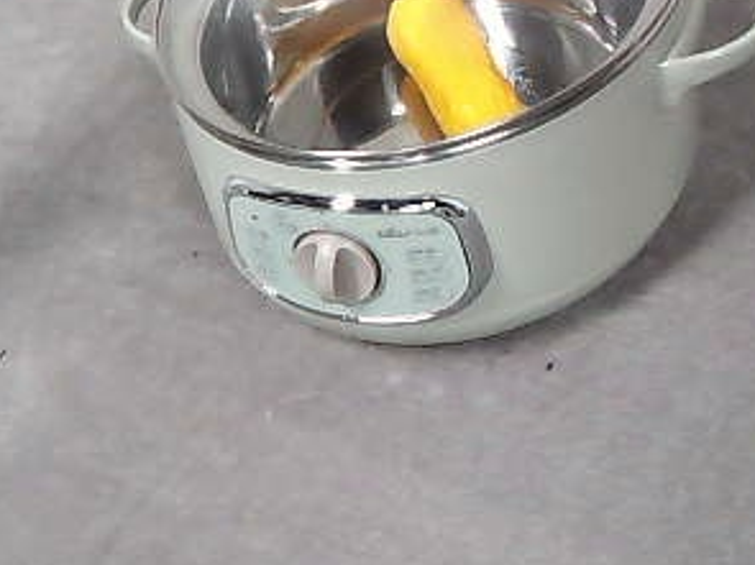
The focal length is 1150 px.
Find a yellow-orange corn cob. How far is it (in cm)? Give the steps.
Pixel: (451, 57)
Edges: (412, 79), (485, 40)
Size in pixels = √((485 - 412)² + (79 - 40)²) = 83 px
True size ≈ 3.8 cm
Distance = focal length × true size / size in pixels = 1150 × 3.8 / 83 = 52.7 cm
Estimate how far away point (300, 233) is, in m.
0.49
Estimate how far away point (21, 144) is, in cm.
73.1
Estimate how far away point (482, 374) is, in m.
0.55
